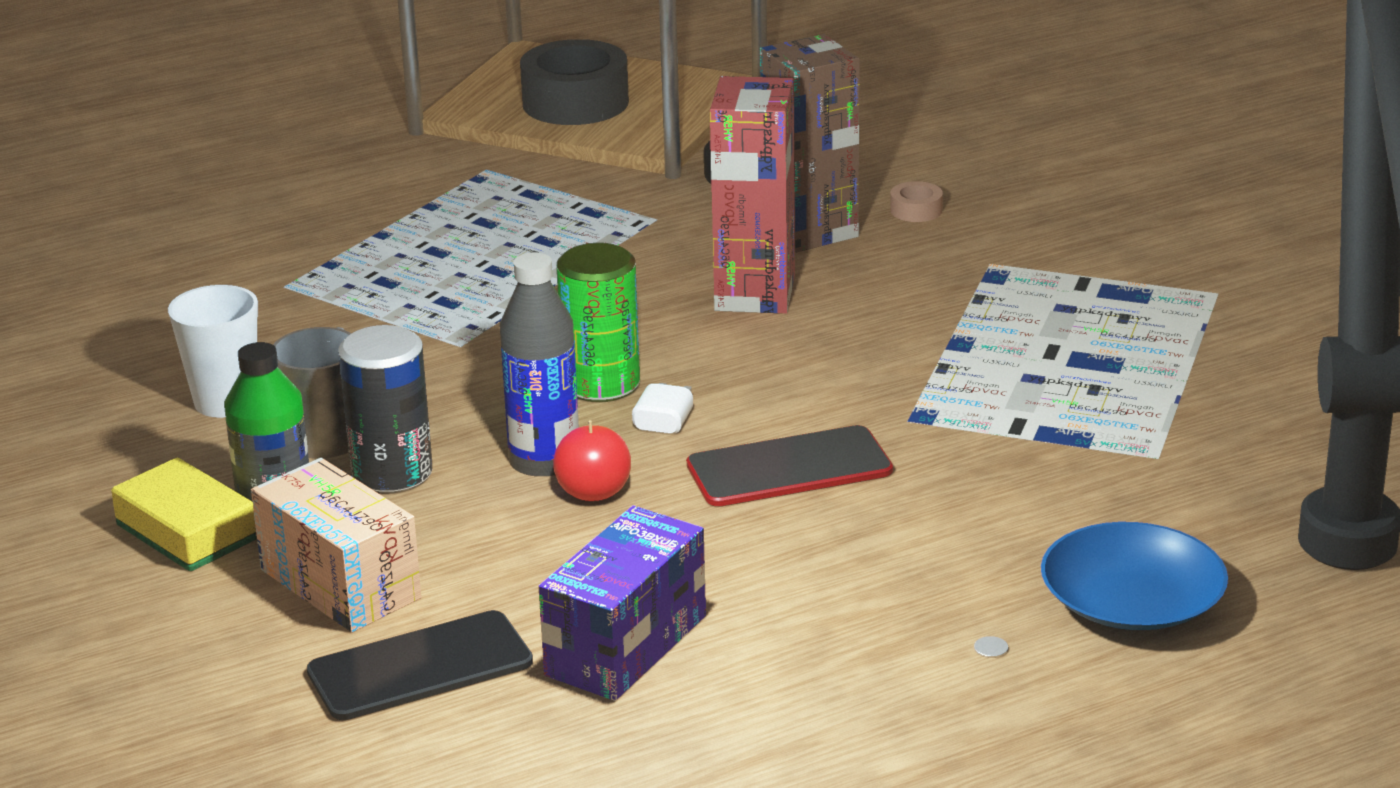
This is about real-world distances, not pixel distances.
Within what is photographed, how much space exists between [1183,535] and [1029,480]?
0.162 metres

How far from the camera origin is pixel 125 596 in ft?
6.737

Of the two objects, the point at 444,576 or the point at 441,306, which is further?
the point at 441,306

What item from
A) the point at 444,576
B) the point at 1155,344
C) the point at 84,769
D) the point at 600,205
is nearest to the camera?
the point at 84,769

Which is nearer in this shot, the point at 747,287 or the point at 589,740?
the point at 589,740

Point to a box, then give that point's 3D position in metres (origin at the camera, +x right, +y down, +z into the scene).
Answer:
[337,544], at (-0.264, 0.110, 1.973)

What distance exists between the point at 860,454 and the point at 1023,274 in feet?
1.192

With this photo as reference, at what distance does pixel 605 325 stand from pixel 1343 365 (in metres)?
0.615

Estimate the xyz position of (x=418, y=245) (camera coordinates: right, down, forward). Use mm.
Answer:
(-265, -140, 2553)

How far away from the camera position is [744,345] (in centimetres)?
237.1

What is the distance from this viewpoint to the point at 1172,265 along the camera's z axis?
248.3 cm

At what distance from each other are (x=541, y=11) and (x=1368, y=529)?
134.0cm

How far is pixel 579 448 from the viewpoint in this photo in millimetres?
2125

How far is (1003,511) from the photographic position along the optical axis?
83.78 inches

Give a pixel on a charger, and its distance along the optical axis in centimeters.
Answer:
[663, 408], 223.1 centimeters

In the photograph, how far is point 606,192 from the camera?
2644 millimetres

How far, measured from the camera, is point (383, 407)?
2128 mm

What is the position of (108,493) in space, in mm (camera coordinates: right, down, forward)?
(-477, 80, 2182)

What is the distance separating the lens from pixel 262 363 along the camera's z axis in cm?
207.6
